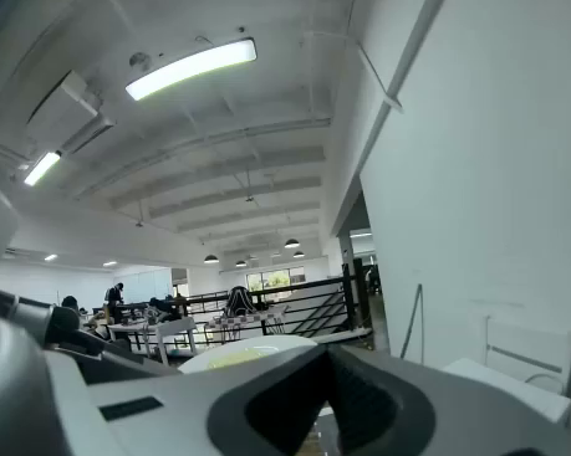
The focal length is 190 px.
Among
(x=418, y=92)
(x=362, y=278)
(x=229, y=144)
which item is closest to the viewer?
(x=418, y=92)

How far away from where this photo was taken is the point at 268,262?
5.340 m

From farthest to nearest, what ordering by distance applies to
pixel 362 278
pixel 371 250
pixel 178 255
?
1. pixel 178 255
2. pixel 371 250
3. pixel 362 278

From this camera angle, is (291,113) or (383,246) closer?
(383,246)

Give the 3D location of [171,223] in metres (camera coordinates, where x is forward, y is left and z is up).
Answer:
(5.537, 3.477, 0.204)

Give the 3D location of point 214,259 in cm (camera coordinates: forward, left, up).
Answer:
(557.4, 213.1, -88.6)

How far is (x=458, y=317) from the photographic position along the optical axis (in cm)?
55.0

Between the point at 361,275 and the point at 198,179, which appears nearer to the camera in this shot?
the point at 361,275

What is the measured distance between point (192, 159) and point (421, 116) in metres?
3.900

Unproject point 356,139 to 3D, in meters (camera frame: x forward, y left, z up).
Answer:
(1.750, -0.683, 0.923)

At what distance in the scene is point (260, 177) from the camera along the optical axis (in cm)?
446.6

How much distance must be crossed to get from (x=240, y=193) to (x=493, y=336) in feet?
17.037

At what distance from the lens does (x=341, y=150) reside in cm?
241.4

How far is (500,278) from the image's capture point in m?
0.353

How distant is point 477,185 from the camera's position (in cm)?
46.2

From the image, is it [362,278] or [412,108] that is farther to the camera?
[362,278]

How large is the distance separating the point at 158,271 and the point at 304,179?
18.208 ft

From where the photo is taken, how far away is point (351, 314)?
268.7cm

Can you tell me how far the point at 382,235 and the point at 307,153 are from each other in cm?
296.0

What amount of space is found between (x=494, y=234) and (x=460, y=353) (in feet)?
1.912

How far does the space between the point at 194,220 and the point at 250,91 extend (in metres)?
4.352

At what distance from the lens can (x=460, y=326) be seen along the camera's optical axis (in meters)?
0.528

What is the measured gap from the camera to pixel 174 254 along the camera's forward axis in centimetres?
549.6
